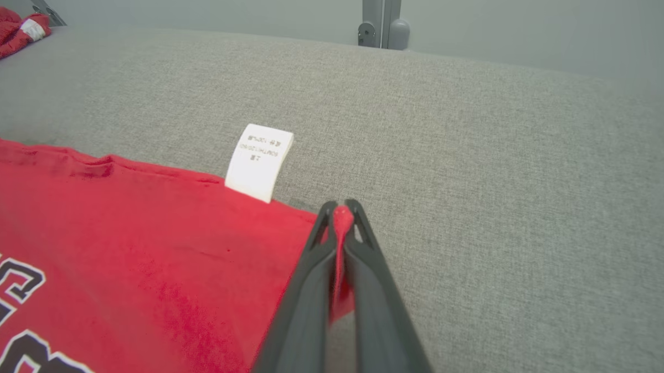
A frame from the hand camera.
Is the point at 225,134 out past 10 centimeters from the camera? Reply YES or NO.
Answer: YES
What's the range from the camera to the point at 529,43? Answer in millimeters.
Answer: 430 millimeters
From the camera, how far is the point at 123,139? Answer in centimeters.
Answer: 21.8 centimeters
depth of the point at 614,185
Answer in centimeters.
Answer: 17.5 centimeters
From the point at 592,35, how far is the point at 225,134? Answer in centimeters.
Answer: 54.1 centimeters
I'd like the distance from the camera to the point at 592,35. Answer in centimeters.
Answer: 39.0 centimeters
